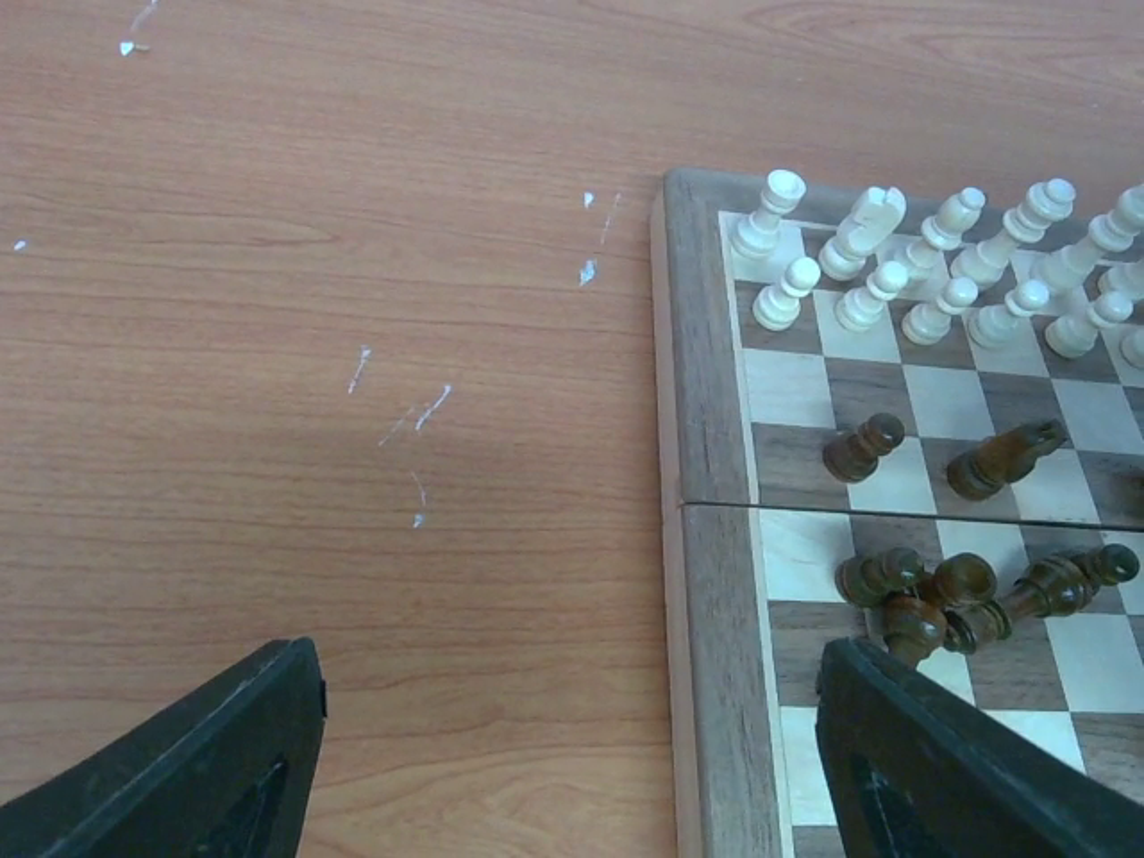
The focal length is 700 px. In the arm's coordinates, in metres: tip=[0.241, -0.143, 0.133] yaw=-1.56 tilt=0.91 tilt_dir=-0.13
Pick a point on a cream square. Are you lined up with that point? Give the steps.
Cream square: pixel (948, 397)
Going straight down, the gripper lands at: (495, 735)
Offset right in the picture ~ 0.154 m
Offset up in the picture ~ 0.111 m
Picture right, in the arm's axes = (cos(yaw), sin(yaw)) = (cos(-1.56), sin(-1.56)) = (0.011, -1.000)
Picture up, in the arm's axes = (-sin(yaw), cos(yaw)) = (1.000, 0.011)
Move = offset right * picture right + offset up * picture up = 0.154 * (0.011, -1.000) + 0.111 * (1.000, 0.011) = (0.113, -0.153) m
Target = tip + move = (0.241, -0.143) + (0.113, -0.153) = (0.354, -0.296) m
Distance to move = sqrt(0.113**2 + (-0.153)**2) = 0.190 m
Lined up (within 0.02 m)? 0.190 >= 0.02, so no
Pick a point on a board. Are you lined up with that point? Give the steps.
Board: pixel (760, 526)
Going straight down, the gripper lands at: (495, 735)
Offset right in the picture ~ 0.077 m
Offset up in the picture ~ 0.059 m
Picture right, in the arm's axes = (cos(yaw), sin(yaw)) = (cos(-1.56), sin(-1.56)) = (0.011, -1.000)
Picture up, in the arm's axes = (-sin(yaw), cos(yaw)) = (1.000, 0.011)
Move = offset right * picture right + offset up * picture up = 0.077 * (0.011, -1.000) + 0.059 * (1.000, 0.011) = (0.060, -0.076) m
Target = tip + move = (0.241, -0.143) + (0.060, -0.076) = (0.301, -0.219) m
Distance to move = sqrt(0.060**2 + (-0.076)**2) = 0.097 m
Lined up (within 0.02 m)? 0.097 >= 0.02, so no
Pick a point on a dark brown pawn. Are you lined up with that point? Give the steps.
Dark brown pawn: pixel (851, 454)
Going straight down, the gripper lands at: (495, 735)
Offset right in the picture ~ 0.105 m
Offset up in the picture ~ 0.081 m
Picture right, in the arm's axes = (cos(yaw), sin(yaw)) = (cos(-1.56), sin(-1.56)) = (0.011, -1.000)
Picture up, in the arm's axes = (-sin(yaw), cos(yaw)) = (1.000, 0.011)
Move = offset right * picture right + offset up * picture up = 0.105 * (0.011, -1.000) + 0.081 * (1.000, 0.011) = (0.082, -0.104) m
Target = tip + move = (0.241, -0.143) + (0.082, -0.104) = (0.323, -0.247) m
Distance to move = sqrt(0.082**2 + (-0.104)**2) = 0.132 m
Lined up (within 0.02 m)? 0.132 >= 0.02, so no
